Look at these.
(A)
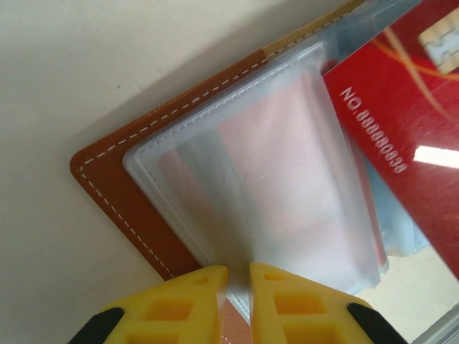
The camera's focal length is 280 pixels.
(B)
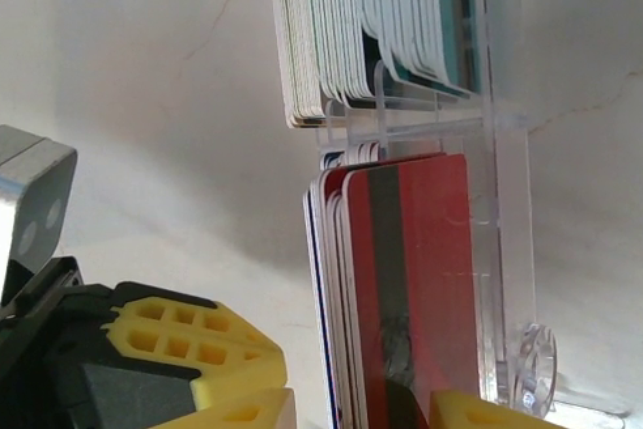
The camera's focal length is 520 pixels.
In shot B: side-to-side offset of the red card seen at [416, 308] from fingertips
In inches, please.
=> Right by 0.4in.
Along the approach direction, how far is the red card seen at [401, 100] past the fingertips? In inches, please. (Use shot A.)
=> 0.3in.
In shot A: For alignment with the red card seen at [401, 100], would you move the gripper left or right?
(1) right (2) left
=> (1) right
